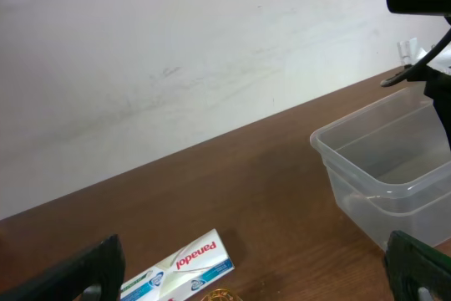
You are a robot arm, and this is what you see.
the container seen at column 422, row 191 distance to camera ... 20 cm
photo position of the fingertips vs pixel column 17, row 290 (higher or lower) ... higher
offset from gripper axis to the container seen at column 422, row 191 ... 12 cm right, 4 cm down
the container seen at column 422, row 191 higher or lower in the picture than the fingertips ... higher
